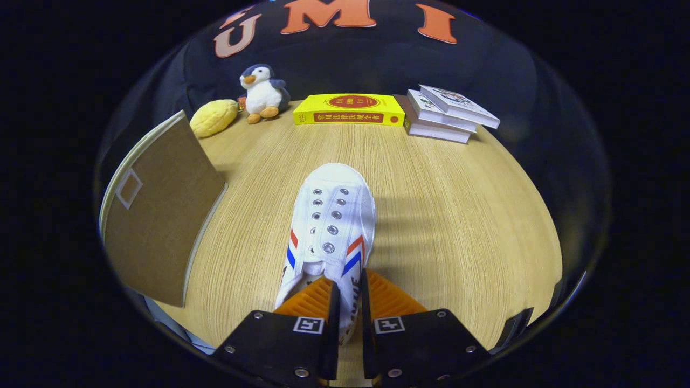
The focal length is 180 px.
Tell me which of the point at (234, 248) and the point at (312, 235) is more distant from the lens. point at (234, 248)
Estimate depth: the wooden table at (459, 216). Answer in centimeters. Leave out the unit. 21.5
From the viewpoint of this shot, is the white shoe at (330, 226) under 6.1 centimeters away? No.
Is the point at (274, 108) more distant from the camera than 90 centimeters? No.
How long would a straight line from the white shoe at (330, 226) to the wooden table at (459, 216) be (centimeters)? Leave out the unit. 18.2
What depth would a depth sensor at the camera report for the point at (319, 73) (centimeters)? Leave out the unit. 50.9
